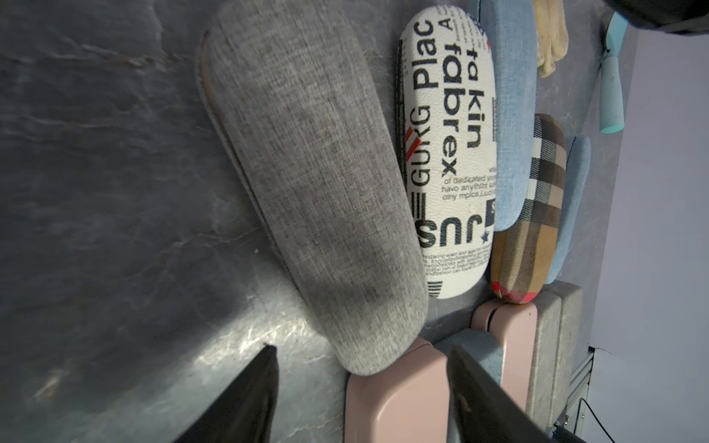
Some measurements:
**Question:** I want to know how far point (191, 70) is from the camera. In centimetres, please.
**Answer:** 9.2 cm

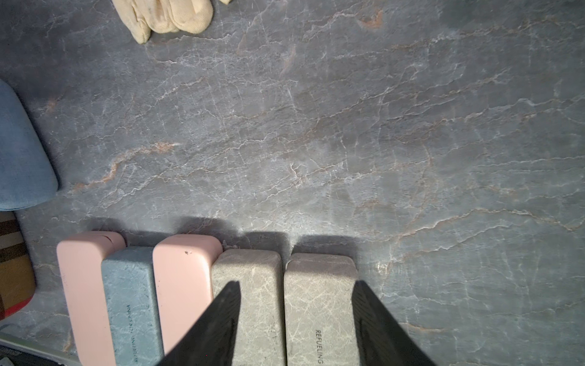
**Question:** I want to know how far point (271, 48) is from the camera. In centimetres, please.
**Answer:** 19.1 cm

